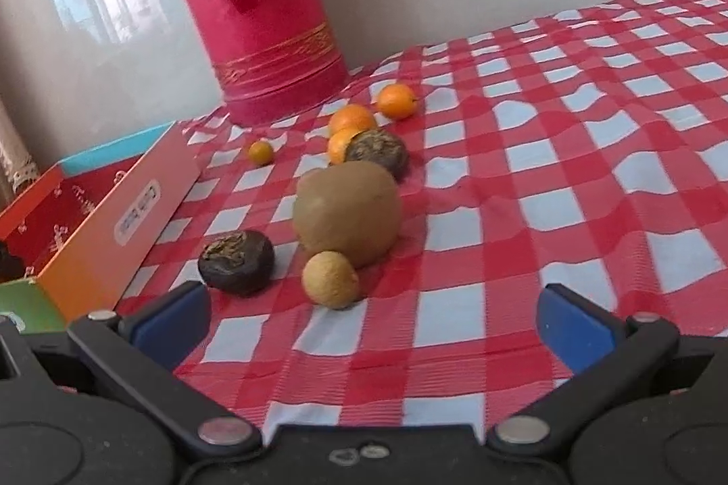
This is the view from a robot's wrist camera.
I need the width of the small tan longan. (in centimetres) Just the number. 2.6
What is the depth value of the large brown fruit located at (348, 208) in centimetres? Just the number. 24.5
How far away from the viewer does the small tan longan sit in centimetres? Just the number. 22.6
